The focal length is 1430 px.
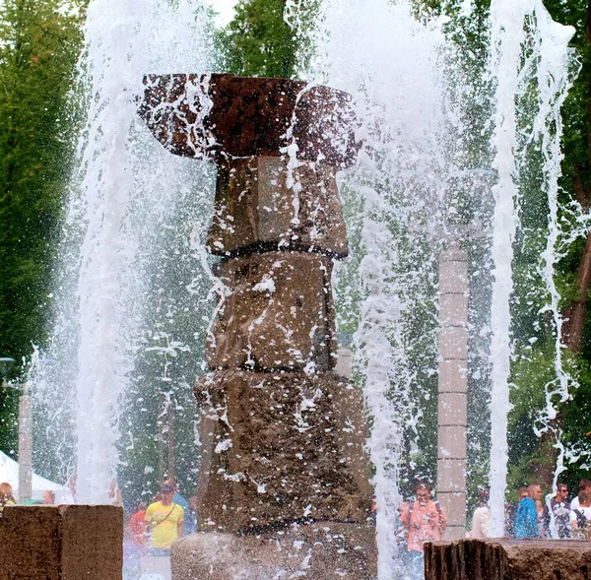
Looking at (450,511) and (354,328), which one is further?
(354,328)

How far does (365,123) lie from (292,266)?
98 centimetres

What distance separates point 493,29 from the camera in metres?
13.9

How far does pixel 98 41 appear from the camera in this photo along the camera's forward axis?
10.0 meters

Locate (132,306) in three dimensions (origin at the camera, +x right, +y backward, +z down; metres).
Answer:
(-1.66, -14.60, 0.17)

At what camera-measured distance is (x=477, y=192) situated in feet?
49.6

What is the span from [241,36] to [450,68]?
8.92 m

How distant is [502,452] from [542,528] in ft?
9.44

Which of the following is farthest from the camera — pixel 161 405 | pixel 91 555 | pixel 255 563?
pixel 161 405

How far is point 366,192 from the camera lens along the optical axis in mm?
8367

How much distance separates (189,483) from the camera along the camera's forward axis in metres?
26.1

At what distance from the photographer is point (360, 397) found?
24.5ft

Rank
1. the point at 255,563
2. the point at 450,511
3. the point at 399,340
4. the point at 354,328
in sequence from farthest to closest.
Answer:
the point at 354,328, the point at 450,511, the point at 399,340, the point at 255,563

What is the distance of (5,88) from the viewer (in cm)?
2716

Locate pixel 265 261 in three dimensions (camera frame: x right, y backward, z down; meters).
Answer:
(-0.15, -7.33, -0.15)

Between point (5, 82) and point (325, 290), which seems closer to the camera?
point (325, 290)

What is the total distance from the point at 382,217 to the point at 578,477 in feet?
46.5

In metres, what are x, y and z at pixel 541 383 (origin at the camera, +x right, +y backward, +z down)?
(3.73, -21.73, 1.42)

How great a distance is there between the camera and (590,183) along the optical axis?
2312cm

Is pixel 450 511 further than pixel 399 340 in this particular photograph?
Yes

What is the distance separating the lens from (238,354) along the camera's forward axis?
283 inches

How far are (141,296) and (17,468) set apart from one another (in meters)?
3.86

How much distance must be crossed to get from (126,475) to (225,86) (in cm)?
1872
